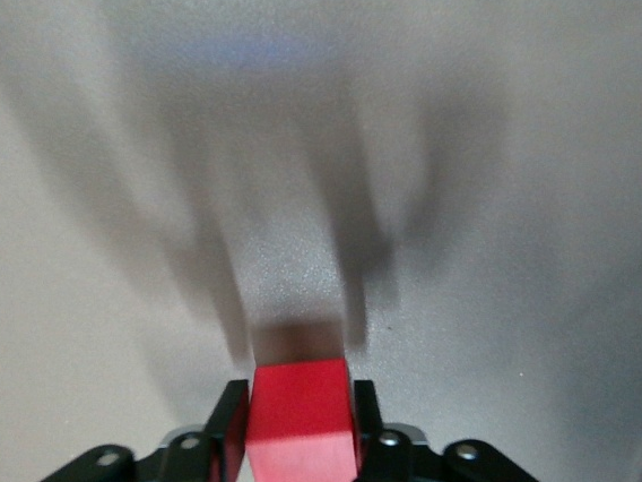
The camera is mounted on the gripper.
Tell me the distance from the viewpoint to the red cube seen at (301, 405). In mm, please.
148 millimeters
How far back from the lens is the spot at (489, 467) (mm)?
100 millimeters
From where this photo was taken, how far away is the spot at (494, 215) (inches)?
5.8 inches
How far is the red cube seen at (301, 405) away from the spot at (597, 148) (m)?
0.128 meters
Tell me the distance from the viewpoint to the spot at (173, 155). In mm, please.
134 millimeters
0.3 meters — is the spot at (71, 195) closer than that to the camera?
Yes
